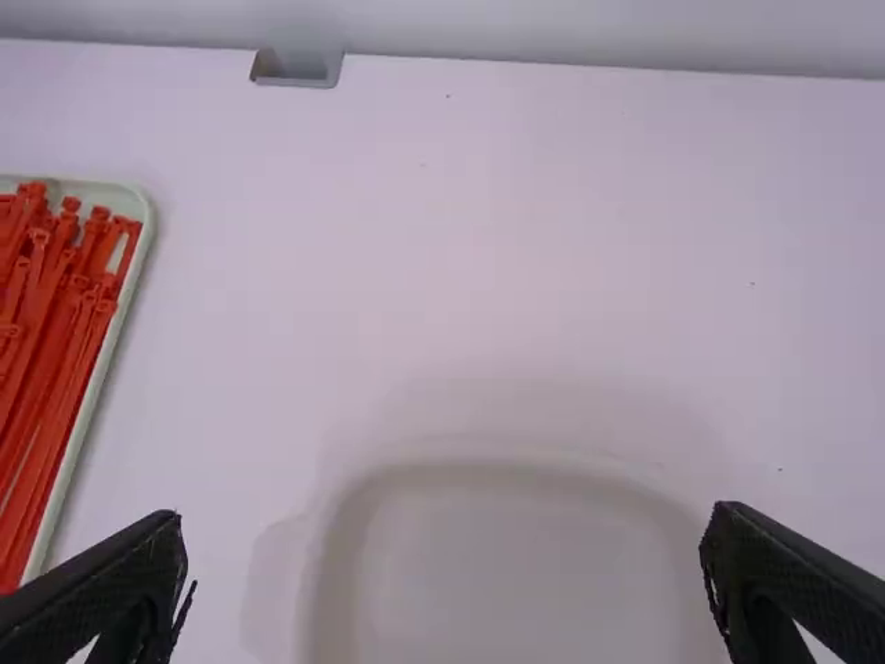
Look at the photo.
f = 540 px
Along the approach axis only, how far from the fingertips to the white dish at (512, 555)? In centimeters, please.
12.7
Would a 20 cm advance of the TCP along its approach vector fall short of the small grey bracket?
yep
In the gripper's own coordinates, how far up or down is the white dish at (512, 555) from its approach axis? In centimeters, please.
14.4 down
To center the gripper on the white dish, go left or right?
right
